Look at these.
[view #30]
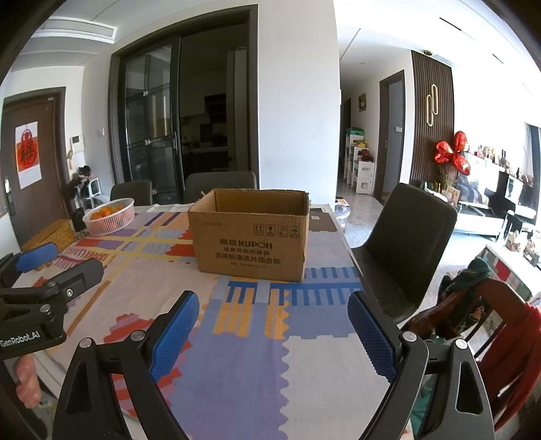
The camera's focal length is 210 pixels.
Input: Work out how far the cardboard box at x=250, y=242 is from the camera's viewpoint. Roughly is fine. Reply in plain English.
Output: Roughly 0.38 metres from the viewpoint.
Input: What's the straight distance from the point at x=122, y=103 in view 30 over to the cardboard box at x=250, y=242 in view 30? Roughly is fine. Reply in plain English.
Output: About 2.16 metres.
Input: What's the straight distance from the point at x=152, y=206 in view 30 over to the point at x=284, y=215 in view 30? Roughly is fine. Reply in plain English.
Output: Somewhere around 0.79 metres.
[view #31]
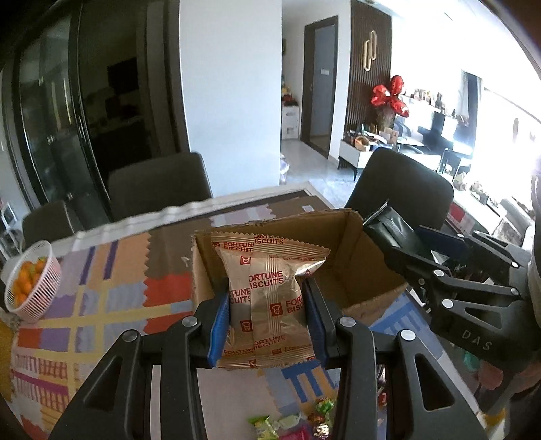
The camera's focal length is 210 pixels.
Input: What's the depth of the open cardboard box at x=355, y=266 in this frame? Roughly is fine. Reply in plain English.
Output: Maybe 0.30 metres.
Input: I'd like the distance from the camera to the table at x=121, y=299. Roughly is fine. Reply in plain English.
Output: About 0.32 metres.
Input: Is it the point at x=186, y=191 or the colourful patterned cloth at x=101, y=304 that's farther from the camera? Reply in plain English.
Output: The point at x=186, y=191 is the farther one.
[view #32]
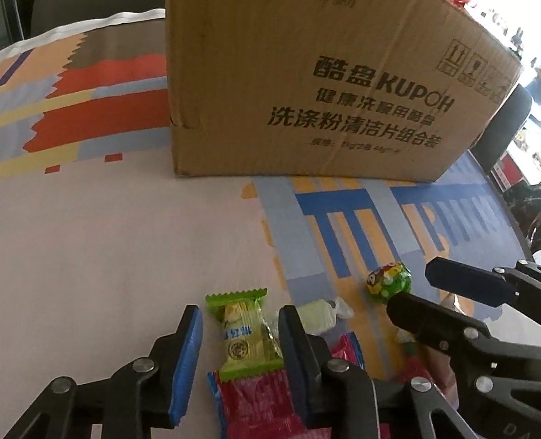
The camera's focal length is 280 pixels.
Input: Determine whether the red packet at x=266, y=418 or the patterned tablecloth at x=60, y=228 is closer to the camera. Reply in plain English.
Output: That would be the red packet.
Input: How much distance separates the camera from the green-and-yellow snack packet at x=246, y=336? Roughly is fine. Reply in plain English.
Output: The camera is 0.11 metres from the green-and-yellow snack packet at x=246, y=336.
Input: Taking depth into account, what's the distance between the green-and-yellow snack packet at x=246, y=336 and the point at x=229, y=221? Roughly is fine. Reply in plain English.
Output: It comes to 0.07 metres.
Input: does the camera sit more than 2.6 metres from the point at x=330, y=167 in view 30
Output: no
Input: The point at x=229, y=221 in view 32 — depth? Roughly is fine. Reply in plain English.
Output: That's 0.16 metres.
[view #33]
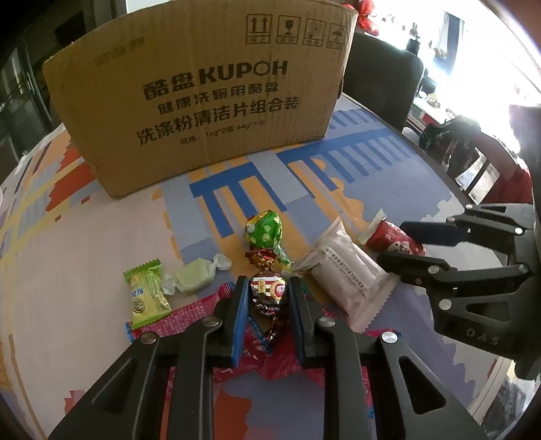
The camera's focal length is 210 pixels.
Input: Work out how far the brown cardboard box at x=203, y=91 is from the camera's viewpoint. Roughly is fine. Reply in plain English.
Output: Depth: 0.11 metres.
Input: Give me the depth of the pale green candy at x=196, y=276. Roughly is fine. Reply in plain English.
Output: That's 0.12 metres.
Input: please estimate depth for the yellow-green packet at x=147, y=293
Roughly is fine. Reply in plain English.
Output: It's roughly 0.11 metres from the lens.
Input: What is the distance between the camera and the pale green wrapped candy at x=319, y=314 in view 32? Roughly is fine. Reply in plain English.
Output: Estimated at 0.13 metres.
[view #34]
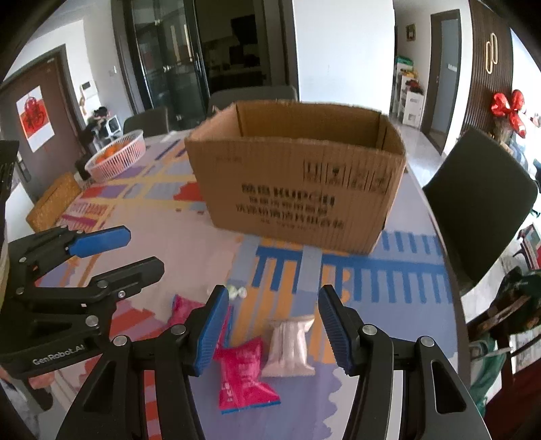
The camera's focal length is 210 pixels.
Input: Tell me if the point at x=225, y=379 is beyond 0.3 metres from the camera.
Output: no
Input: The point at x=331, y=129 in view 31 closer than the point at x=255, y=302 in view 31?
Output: no
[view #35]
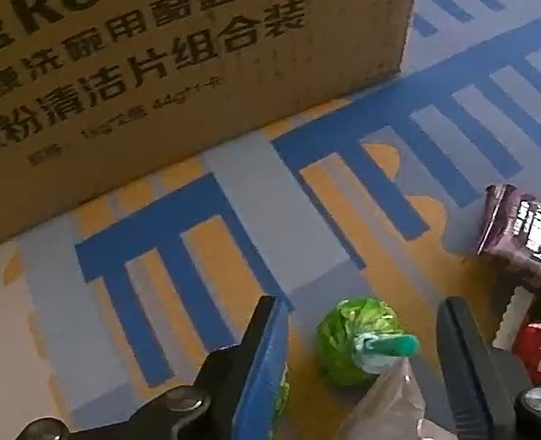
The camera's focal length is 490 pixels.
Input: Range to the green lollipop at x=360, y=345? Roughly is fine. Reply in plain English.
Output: 0.12 metres from the camera.
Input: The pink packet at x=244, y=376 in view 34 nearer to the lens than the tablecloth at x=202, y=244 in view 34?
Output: yes
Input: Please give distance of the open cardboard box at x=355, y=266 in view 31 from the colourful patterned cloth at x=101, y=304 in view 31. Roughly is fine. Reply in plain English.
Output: roughly 0.49 metres
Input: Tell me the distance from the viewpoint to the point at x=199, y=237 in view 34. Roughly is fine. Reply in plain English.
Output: The point at x=199, y=237 in view 34 sits about 0.30 metres away.
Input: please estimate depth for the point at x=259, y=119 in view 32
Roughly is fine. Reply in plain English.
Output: Maybe 0.14 metres.
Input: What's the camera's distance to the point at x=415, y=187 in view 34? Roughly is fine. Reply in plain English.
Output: 0.34 metres from the camera.
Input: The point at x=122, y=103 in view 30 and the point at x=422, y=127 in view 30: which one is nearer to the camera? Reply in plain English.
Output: The point at x=122, y=103 in view 30 is closer to the camera.
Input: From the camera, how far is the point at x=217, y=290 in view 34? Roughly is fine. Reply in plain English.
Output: It's 0.11 metres away.
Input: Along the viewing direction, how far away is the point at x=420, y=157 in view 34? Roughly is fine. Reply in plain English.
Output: That's 1.81 metres.
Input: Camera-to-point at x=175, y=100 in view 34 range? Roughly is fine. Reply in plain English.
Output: About 1.39 metres from the camera.
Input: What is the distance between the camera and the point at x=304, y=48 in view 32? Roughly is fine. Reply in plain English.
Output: It's roughly 0.11 metres from the lens.
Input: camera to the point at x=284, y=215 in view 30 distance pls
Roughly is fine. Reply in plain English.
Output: About 0.34 metres from the camera.
